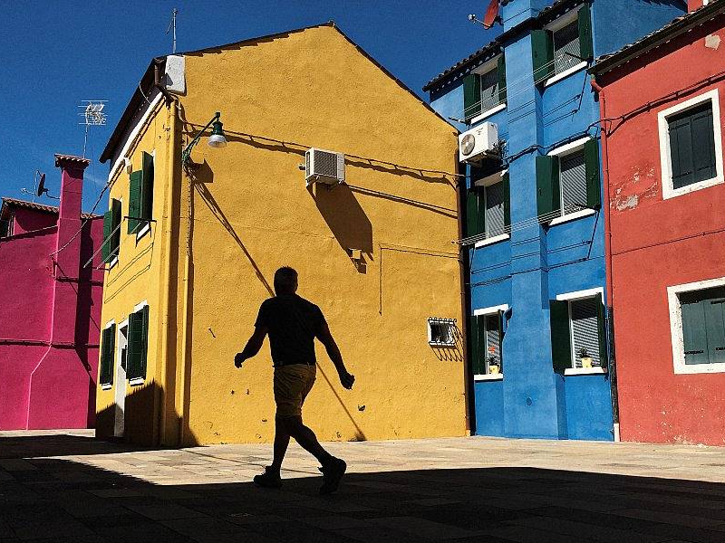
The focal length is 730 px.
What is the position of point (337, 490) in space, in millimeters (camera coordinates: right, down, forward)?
(-194, 1712, 5657)

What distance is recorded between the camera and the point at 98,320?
24185 millimetres

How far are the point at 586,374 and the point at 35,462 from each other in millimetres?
8975

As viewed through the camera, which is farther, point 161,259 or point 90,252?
point 90,252

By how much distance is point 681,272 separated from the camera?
11.3 m

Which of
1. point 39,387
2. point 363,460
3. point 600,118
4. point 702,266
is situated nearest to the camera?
point 363,460

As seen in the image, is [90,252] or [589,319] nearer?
[589,319]

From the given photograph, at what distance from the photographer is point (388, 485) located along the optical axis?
19.9ft

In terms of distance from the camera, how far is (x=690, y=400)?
1103cm

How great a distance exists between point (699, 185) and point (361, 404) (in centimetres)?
688

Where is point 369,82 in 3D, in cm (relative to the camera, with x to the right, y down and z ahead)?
(14, -390, 1500)

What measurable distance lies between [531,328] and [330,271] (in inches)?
160

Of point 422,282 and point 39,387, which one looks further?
point 39,387

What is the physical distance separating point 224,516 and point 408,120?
40.0ft

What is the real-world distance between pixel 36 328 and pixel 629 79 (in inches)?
749

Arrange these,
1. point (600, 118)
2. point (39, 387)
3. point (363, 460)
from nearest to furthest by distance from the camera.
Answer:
point (363, 460)
point (600, 118)
point (39, 387)

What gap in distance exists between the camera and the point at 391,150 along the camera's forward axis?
49.3ft

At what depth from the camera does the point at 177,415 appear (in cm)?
1159

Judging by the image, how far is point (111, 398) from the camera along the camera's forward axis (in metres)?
15.1

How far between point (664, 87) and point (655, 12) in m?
4.01

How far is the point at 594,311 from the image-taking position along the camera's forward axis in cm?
1314

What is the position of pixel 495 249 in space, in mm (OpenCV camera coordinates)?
(2792, -467, 15252)

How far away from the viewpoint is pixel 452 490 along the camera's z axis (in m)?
5.65
